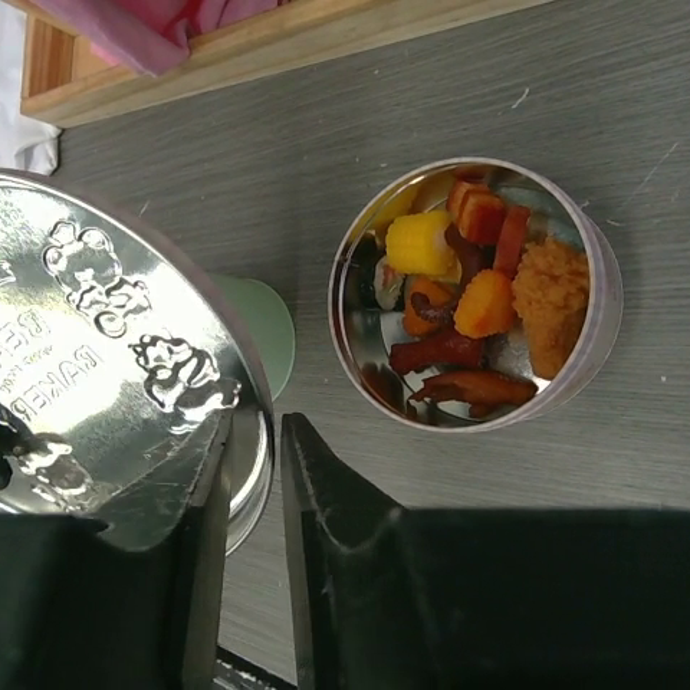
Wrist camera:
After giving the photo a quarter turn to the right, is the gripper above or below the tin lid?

below

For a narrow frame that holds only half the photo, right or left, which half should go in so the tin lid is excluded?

right

